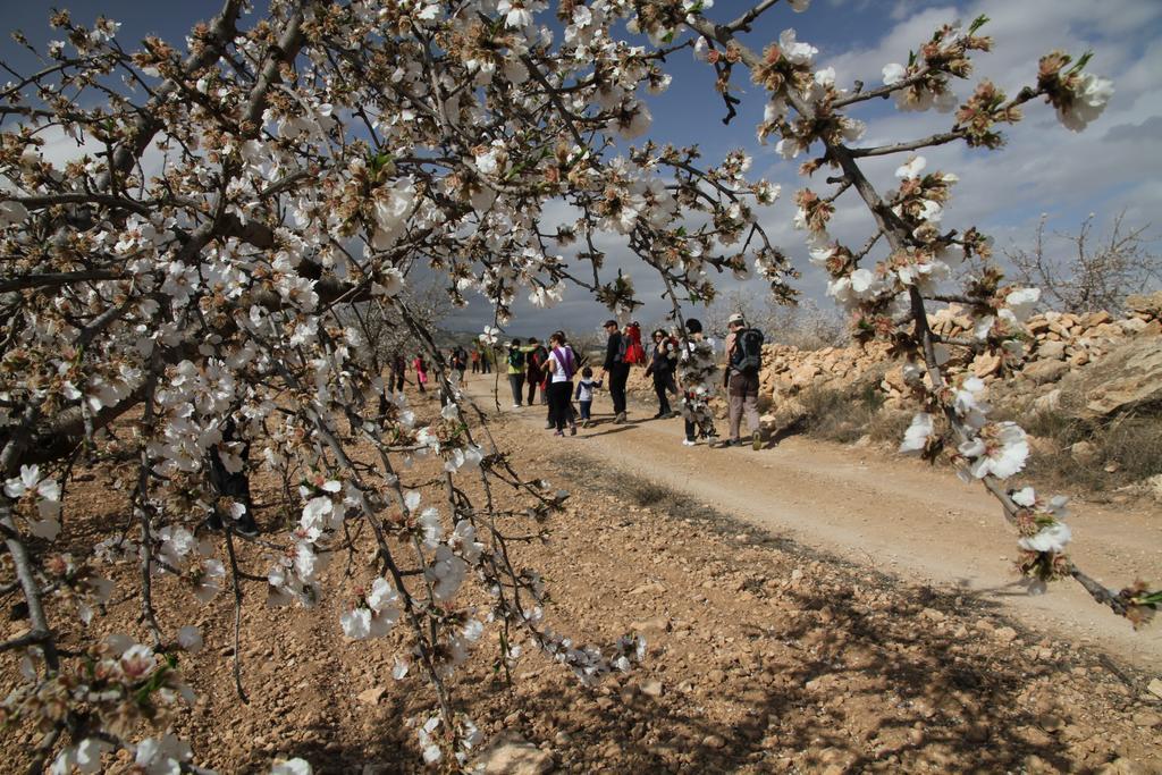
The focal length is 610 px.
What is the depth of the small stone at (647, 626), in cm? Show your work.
Edges: (630, 626), (668, 625)
Physical size ≈ 26.1 cm
Size in the image = √((668 - 630)² + (626 - 625)²) = 38 px
Distance = focal length · physical size / size in the image = 610 · 26.1 / 38 = 419.0 cm
